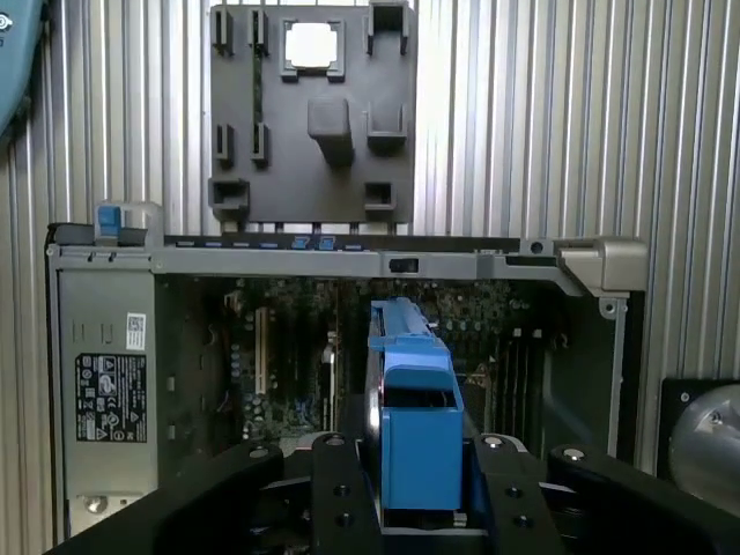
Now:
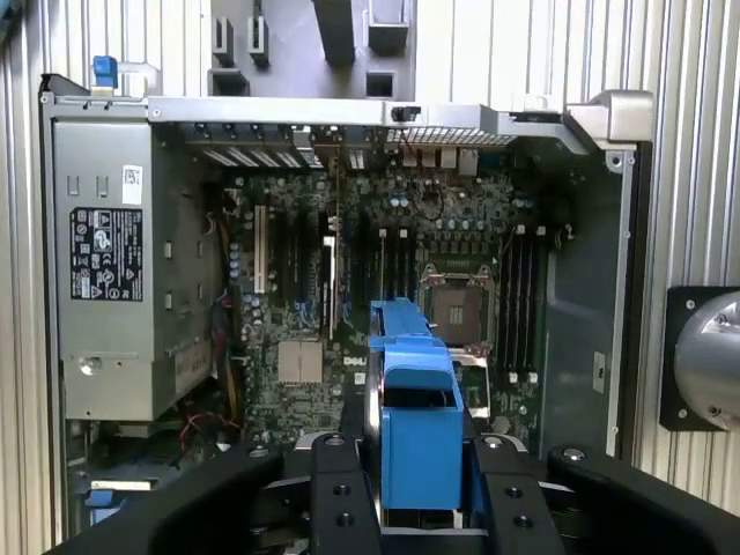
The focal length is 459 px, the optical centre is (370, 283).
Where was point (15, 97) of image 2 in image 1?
[20, 196]
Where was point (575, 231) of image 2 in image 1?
[570, 343]
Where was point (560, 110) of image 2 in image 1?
[554, 254]
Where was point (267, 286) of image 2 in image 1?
[268, 385]
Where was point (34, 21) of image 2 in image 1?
[38, 123]
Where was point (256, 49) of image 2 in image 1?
[256, 154]
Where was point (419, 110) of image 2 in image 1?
[416, 261]
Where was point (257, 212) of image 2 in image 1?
[257, 315]
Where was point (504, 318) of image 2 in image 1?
[501, 414]
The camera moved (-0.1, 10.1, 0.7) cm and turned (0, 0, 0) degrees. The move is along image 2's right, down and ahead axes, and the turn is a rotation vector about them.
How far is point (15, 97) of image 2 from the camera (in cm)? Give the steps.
Match in image 1: (20, 196)
Lens distortion: small
With the camera's turn undone = (20, 196) rotated by (0, 0, 0) degrees = (20, 196)
Disparity in y = 196 - 97 = 99 px
Pixels from centre = 196 - 283 = -87 px
Depth = (focal length * move down - pixels from centre * move ahead) / disparity = (459 * 10.1 - (-87) * 0.7) / 99 = (4635.9 - (-60.9)) / 99 = 4696.8 / 99 = 47.4 cm
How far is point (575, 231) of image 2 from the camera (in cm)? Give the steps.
Match in image 1: (570, 343)
Lens distortion: small
With the camera's turn undone = (570, 343) rotated by (0, 0, 0) degrees = (570, 343)
Disparity in y = 343 - 231 = 112 px
Pixels from centre = 343 - 283 = 60 px
Depth = (focal length * move down - pixels from centre * move ahead) / disparity = (459 * 10.1 - 60 * 0.7) / 112 = (4635.9 - 42) / 112 = 4593.9 / 112 = 41.0 cm
